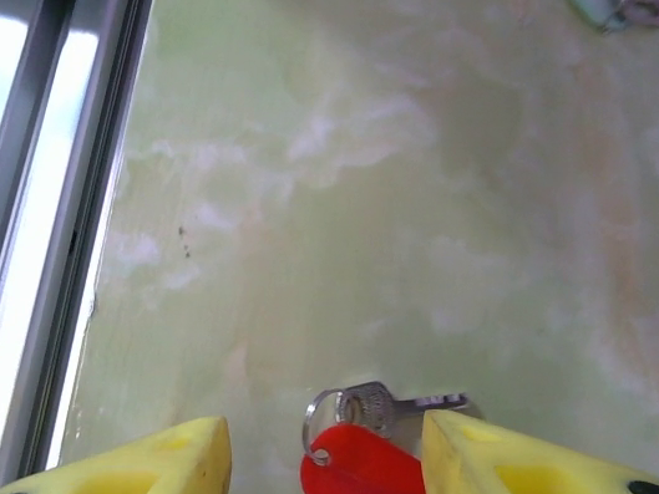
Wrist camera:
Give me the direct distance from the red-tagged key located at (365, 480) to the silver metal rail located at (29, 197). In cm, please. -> 10.9cm or so.
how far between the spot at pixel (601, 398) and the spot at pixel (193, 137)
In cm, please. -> About 13.4cm, straight-line.
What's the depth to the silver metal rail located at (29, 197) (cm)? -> It's roughly 12.0cm from the lens.
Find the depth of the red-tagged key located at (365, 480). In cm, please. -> The depth is 11.5cm.
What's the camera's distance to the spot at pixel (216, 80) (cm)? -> I'd say 13.5cm.
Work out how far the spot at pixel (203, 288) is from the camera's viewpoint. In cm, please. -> I'd say 12.2cm.
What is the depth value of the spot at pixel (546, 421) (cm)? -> Maybe 13.2cm.
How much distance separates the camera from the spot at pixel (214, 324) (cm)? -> Maybe 12.0cm.
